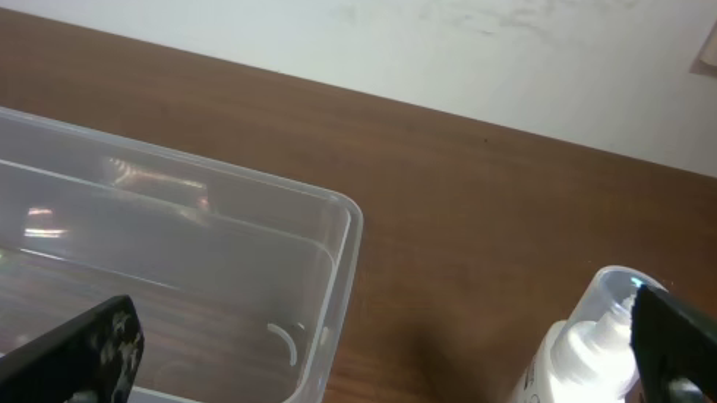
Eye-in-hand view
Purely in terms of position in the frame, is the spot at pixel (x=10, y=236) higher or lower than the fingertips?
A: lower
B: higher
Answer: B
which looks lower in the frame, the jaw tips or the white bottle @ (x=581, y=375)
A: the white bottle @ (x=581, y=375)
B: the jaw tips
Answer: A
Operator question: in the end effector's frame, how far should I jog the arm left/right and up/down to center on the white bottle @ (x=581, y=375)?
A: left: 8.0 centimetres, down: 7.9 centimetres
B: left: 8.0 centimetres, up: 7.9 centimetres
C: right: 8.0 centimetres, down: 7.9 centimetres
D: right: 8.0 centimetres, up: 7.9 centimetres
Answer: C
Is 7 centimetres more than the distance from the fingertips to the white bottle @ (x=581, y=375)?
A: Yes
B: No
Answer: B
